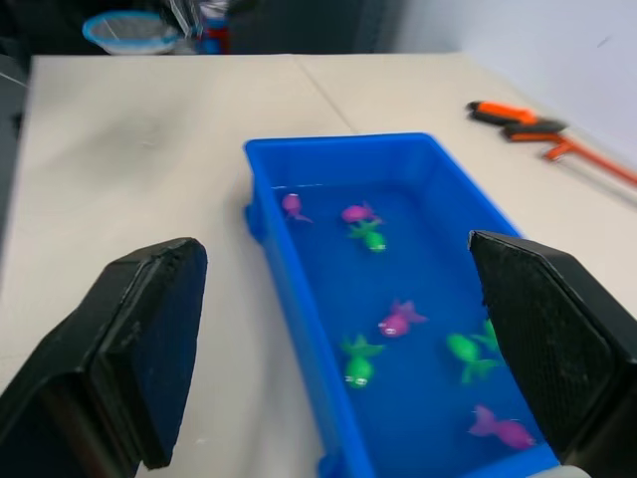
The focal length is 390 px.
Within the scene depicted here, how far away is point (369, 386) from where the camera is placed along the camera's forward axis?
0.26 metres

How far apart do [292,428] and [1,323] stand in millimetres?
214

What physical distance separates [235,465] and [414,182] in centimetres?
29.8

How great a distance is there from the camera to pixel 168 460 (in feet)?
0.22

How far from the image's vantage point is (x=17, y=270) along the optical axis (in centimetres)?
30.1

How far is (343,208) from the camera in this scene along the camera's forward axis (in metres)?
0.39

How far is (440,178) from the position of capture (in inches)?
15.03

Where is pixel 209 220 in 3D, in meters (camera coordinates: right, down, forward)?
(-0.101, -0.014, 0.361)

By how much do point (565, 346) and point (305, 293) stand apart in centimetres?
18.0

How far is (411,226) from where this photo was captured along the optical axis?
0.39 m

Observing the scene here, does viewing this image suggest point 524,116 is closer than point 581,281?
No

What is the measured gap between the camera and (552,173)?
1.719 feet

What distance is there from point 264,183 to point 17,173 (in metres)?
0.27

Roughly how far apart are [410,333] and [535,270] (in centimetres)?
23.4

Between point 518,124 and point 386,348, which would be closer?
point 386,348

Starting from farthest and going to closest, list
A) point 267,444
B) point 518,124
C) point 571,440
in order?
point 518,124 → point 267,444 → point 571,440

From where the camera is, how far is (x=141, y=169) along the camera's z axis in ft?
1.35

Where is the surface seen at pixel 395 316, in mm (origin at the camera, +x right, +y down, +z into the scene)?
(59, 62, 301)

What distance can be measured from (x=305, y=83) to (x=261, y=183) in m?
0.37

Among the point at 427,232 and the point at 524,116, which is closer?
the point at 427,232

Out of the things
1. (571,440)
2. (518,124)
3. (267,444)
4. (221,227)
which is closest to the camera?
(571,440)

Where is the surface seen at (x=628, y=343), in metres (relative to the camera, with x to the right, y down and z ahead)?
(0.045, 0.016, 0.056)

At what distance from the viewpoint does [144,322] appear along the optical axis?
61 millimetres
